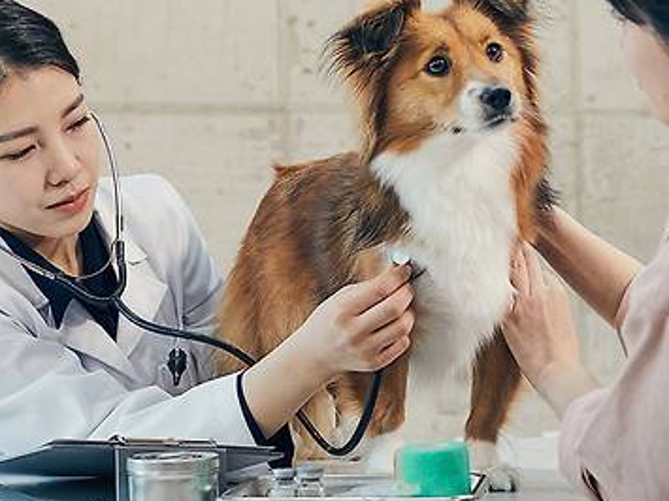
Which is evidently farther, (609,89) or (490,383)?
(609,89)

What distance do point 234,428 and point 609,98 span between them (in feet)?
9.47

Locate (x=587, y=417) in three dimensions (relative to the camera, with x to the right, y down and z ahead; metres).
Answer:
(0.24, 0.16, 1.38)

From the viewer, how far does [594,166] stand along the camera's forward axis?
14.0 feet

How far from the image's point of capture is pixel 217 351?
6.18 ft

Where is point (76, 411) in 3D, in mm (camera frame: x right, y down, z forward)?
(-291, 181, 1664)

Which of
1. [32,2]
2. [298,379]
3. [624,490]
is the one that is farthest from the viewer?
[32,2]

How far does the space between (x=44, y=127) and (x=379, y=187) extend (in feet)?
1.42

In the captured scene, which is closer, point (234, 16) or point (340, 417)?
point (340, 417)

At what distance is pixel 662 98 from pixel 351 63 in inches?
16.2

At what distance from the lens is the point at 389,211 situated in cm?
167

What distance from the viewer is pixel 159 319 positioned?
199cm

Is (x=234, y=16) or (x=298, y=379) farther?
(x=234, y=16)

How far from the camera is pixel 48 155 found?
5.90 ft

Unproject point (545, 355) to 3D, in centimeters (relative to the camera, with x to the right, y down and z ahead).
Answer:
(24, 12, 166)

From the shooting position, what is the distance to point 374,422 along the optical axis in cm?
169

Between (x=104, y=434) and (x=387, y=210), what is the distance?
403 mm

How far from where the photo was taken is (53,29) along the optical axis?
1.90m

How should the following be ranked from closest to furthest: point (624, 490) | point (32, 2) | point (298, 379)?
point (624, 490) → point (298, 379) → point (32, 2)

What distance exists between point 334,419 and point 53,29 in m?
0.62

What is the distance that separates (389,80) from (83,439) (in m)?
0.53

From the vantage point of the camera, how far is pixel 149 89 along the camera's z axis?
391 cm

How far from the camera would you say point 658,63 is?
1391 millimetres
